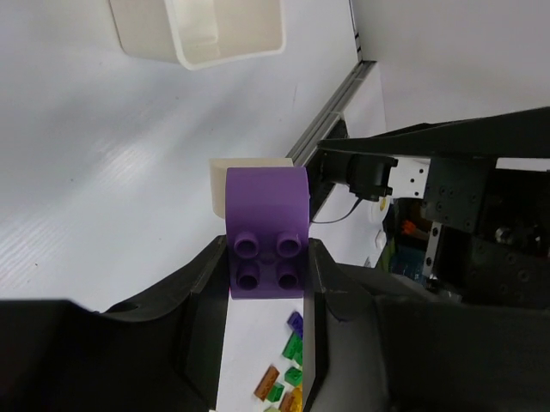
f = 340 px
The camera's distance to point (x=315, y=151) comes out to 61.8 cm.
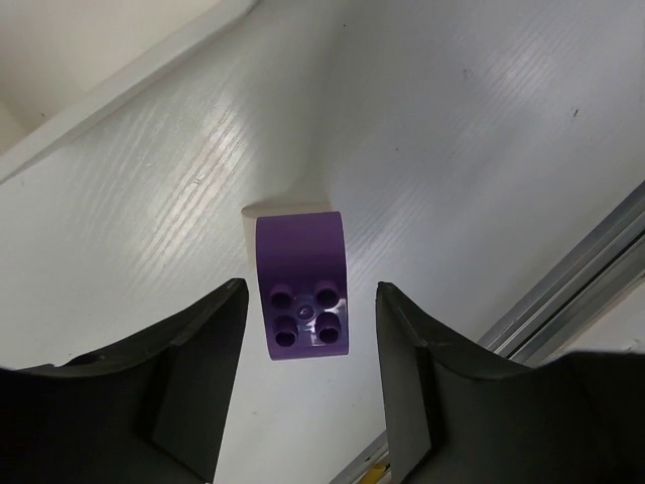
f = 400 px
The camera's distance to point (x=208, y=221) comes out to 20.9 cm.
